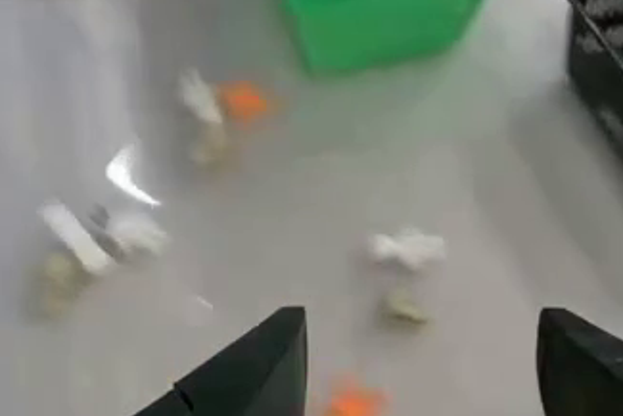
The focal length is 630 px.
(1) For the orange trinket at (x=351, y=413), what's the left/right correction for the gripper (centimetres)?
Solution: Left by 2.1 centimetres.
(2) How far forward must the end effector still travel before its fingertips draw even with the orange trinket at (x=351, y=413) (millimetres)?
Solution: About 120 millimetres.
